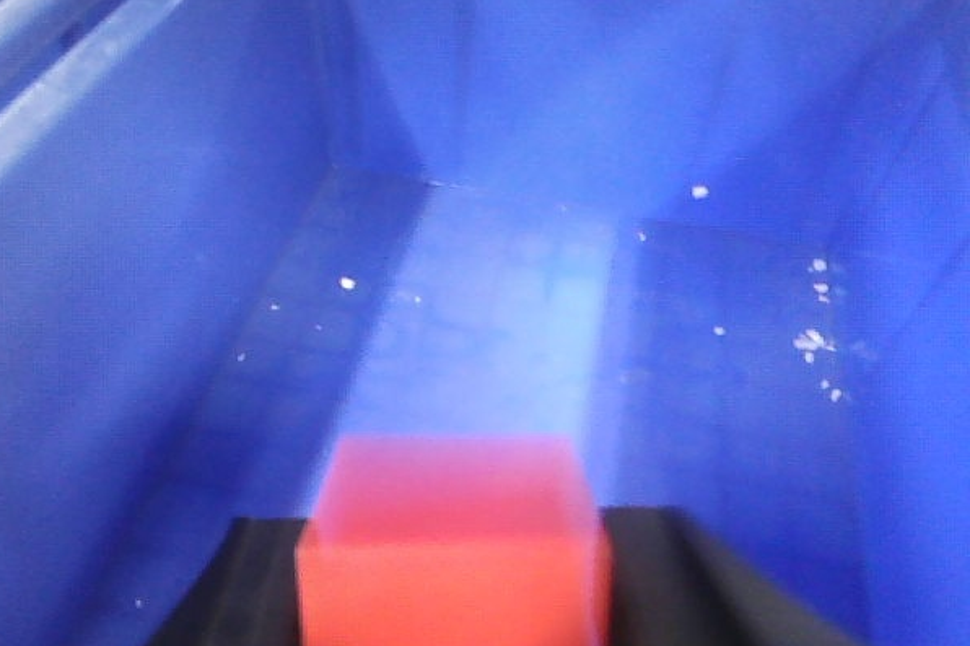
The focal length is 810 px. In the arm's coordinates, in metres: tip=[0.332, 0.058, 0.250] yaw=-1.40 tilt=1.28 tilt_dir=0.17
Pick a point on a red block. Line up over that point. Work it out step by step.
Red block: pixel (454, 560)
Where the gripper would land: (448, 548)
Gap right in the picture ≈ 0.000 m
Gap up in the picture ≈ -0.019 m
Picture right, in the arm's axes = (cos(yaw), sin(yaw)) = (cos(-1.40), sin(-1.40)) = (0.170, -0.985)
Picture up, in the arm's axes = (-sin(yaw), cos(yaw)) = (0.985, 0.170)
Move = gap right × picture right + gap up × picture up = 0.000 × (0.170, -0.985) + (-0.019) × (0.985, 0.170) = (-0.019, -0.003) m
Goal = tip + move = (0.332, 0.058) + (-0.019, -0.003) = (0.313, 0.055) m
Length of the move = √((-0.019)² + (-0.003)²) = 0.019 m
Lined up before moving (within 0.02 m)? 0.019 < 0.02, so yes
